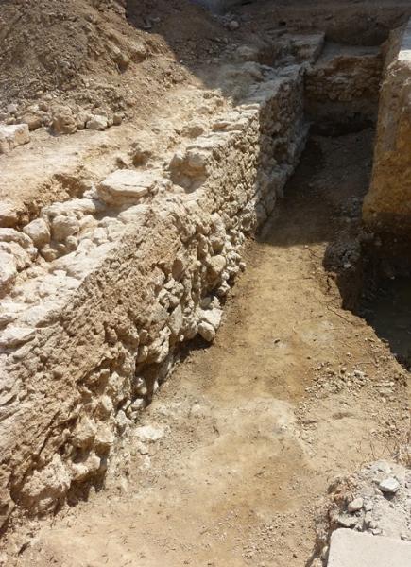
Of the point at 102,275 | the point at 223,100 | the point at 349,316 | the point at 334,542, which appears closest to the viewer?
the point at 334,542

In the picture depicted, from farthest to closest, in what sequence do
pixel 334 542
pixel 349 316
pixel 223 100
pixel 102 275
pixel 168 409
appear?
1. pixel 223 100
2. pixel 349 316
3. pixel 168 409
4. pixel 102 275
5. pixel 334 542

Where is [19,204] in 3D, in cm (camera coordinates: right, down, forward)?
(-162, -69, 436)

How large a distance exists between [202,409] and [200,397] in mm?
175

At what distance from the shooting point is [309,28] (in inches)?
369

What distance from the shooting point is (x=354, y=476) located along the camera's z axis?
10.4 feet

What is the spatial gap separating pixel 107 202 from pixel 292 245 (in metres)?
2.75

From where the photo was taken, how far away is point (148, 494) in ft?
12.4

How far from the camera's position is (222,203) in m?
5.82

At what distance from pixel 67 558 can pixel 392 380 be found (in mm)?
3237

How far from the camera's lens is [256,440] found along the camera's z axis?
420 centimetres

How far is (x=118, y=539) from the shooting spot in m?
3.31

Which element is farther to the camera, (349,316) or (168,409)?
(349,316)

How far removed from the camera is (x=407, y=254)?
664 cm

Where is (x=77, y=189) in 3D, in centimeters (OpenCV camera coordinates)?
(-126, -92, 489)

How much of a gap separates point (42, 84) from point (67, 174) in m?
1.82

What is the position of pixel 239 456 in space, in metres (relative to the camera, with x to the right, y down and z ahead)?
(0.28, 1.42, 4.08)

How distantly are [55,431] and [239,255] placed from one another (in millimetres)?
3431

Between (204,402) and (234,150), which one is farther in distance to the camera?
(234,150)

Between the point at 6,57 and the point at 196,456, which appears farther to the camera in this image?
the point at 6,57

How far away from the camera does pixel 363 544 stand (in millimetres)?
2512

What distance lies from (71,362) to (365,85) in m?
7.35

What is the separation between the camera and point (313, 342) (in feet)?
17.0
